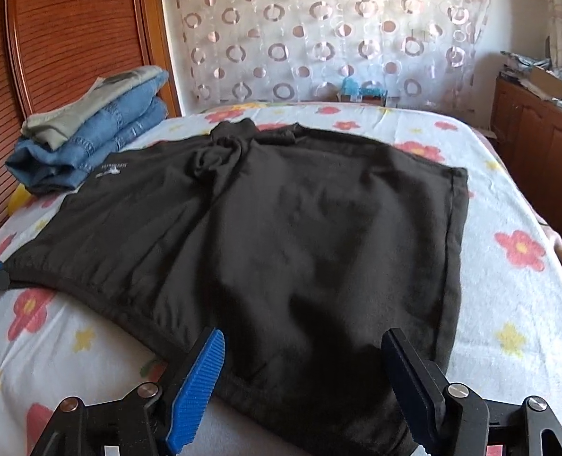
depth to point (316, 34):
66.7 inches
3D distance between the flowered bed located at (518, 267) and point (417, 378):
5.8 inches
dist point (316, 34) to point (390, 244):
79.5 inches
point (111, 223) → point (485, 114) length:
88.4 inches
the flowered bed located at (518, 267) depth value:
6.1 inches
